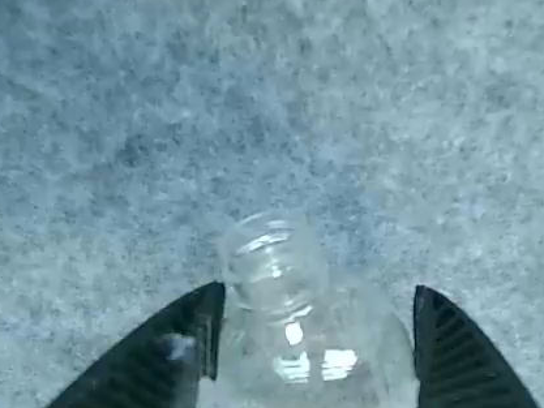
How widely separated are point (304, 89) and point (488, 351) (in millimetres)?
61

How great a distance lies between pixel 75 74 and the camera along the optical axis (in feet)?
0.40

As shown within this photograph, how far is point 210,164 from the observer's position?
5.05 inches

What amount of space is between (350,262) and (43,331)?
0.252 feet

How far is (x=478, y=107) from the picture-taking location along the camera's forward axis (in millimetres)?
121

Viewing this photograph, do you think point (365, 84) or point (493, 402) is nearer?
point (493, 402)

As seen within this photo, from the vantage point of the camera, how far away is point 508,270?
0.444 ft

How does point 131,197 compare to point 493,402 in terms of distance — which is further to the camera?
point 131,197

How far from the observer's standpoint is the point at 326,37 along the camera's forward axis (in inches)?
4.60

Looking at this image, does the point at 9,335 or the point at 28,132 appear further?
the point at 9,335

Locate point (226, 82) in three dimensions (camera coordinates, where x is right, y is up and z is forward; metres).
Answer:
(-0.009, 0.025, 0.121)

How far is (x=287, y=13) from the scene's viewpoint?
0.12 metres

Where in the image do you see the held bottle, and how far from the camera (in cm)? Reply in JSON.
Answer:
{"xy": [275, 273], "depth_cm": 13.1}

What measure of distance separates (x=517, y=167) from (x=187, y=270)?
0.08 m

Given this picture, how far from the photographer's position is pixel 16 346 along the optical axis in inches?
5.85

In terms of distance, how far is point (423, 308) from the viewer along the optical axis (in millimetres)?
114

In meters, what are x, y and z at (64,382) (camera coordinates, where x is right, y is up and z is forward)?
(-0.053, -0.045, 0.153)
